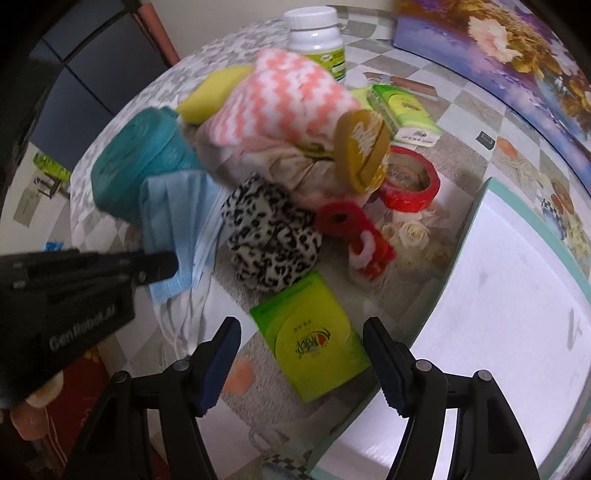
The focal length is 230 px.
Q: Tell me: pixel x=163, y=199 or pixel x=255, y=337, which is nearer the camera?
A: Pixel x=163, y=199
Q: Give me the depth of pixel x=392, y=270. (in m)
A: About 0.141 meters
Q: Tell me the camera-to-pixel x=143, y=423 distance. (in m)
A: About 0.050 meters
